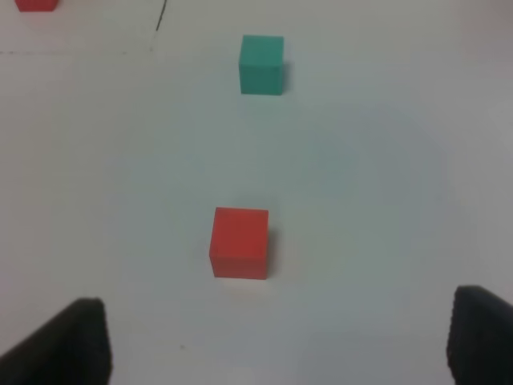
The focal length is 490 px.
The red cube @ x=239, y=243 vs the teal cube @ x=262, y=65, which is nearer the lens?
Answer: red cube
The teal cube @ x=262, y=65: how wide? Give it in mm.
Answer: 41
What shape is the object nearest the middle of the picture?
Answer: A cube-like block
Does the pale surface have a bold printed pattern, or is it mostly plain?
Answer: It is mostly plain, with a few faint lines and small specks.
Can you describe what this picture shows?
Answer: Red and green blocks sit on a pale surface, with dark, blurry gripper tips at the lower corners.
